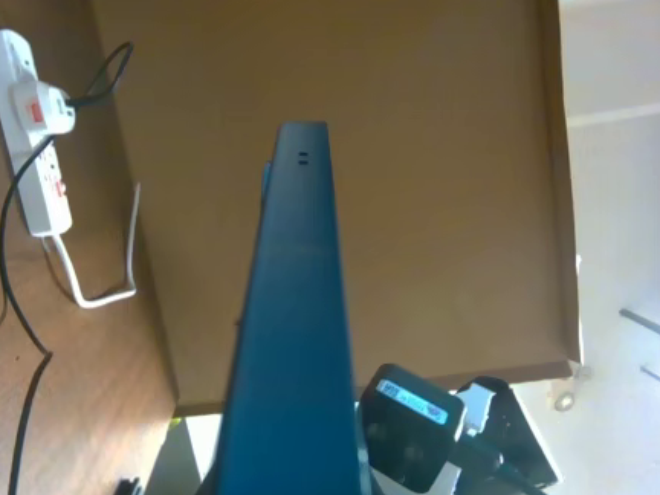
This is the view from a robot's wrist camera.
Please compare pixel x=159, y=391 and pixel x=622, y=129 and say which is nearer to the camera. pixel x=159, y=391
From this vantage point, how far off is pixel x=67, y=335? ~53.7cm
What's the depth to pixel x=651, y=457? ~286.9cm
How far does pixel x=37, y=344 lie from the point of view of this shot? ~47.0cm
